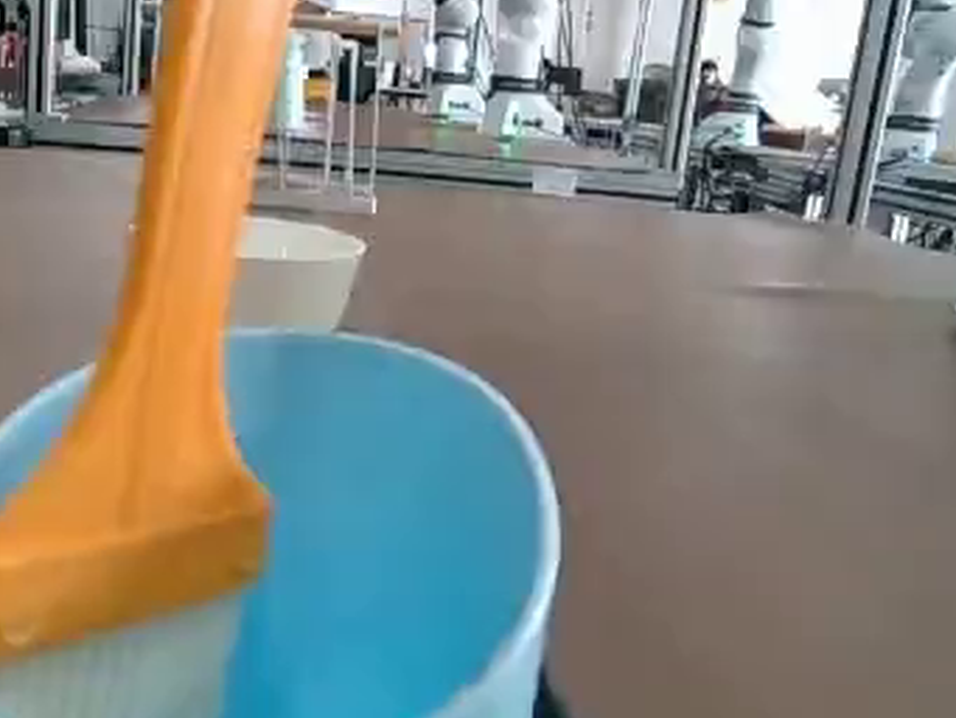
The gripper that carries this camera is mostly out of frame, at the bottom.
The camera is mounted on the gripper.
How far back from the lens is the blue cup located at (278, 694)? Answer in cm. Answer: 15.8cm.
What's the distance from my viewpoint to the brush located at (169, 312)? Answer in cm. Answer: 10.0cm.
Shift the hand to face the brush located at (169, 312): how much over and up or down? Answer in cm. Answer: Left by 0.6cm and up by 6.0cm.
